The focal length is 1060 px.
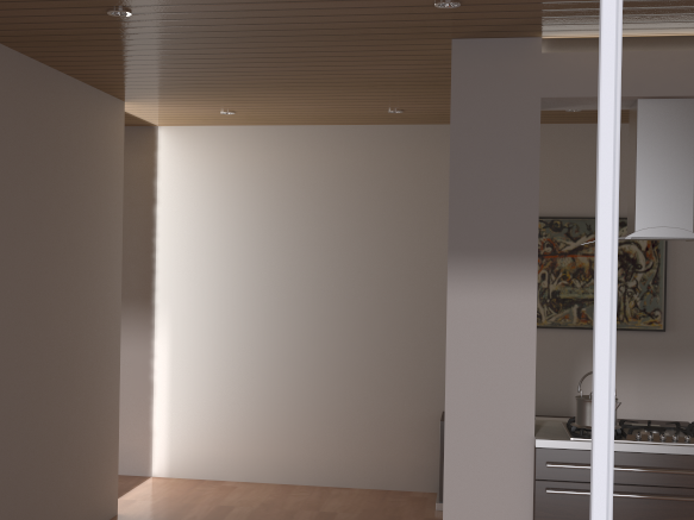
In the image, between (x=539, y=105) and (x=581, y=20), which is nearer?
(x=581, y=20)

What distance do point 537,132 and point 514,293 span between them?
73cm

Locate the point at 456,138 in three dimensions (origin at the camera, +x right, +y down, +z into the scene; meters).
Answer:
(0.50, -0.55, 4.85)

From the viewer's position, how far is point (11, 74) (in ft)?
16.8

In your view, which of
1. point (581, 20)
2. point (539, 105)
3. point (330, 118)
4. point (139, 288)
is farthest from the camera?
point (139, 288)

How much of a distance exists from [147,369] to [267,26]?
4.08m

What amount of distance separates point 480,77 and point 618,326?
3.34 m

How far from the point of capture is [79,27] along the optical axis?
15.3 ft

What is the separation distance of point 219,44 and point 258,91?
4.43 ft

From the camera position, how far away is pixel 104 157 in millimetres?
6461

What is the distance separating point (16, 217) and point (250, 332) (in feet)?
9.82

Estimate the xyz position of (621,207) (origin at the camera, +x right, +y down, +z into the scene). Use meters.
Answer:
(1.95, -0.37, 7.63)

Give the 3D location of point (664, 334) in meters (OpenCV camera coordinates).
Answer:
(2.24, 0.53, 7.59)

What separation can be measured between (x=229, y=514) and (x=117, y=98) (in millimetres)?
2810

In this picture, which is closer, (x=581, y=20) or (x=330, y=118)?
(x=581, y=20)

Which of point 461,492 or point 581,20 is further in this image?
point 461,492

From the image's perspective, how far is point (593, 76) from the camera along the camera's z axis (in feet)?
15.7

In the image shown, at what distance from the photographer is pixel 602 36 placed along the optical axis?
1423 millimetres

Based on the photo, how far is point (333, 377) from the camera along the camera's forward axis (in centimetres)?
788

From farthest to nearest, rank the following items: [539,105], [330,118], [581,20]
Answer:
[330,118] → [539,105] → [581,20]

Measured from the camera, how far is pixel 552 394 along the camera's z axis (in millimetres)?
7683

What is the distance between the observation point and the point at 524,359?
4.81 meters

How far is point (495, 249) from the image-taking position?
15.8 ft
